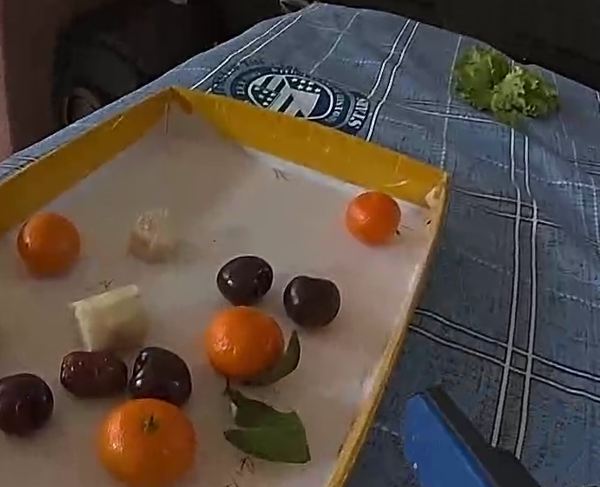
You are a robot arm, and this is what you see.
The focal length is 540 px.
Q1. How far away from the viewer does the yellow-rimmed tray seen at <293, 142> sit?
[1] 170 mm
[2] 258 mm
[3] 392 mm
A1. 3

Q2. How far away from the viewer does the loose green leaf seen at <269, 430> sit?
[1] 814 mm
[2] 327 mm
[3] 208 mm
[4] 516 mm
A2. 3

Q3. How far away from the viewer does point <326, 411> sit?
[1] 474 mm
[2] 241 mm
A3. 2

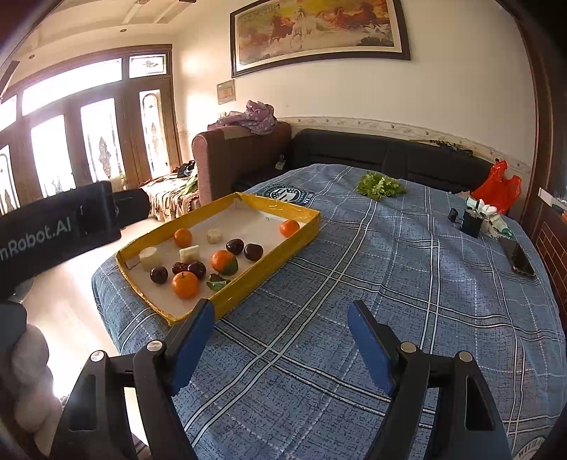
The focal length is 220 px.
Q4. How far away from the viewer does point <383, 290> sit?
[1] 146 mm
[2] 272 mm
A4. 2

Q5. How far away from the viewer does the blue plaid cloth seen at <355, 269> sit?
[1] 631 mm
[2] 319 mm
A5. 2

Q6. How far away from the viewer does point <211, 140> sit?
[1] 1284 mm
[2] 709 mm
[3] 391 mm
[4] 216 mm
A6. 1

